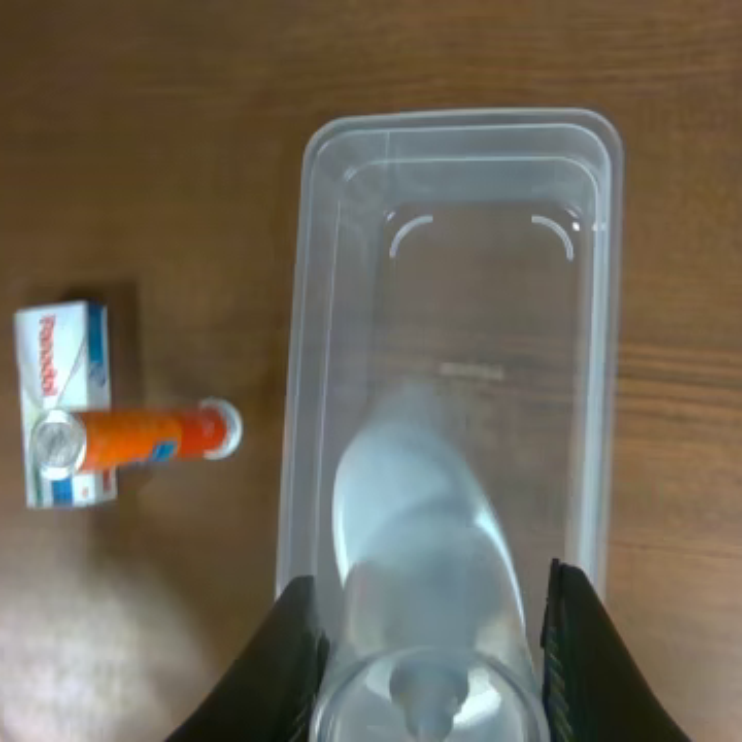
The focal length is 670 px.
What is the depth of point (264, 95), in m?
0.41
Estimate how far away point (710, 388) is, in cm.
34.1
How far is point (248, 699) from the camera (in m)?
0.07
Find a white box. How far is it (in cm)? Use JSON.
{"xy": [62, 361], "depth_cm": 40.3}
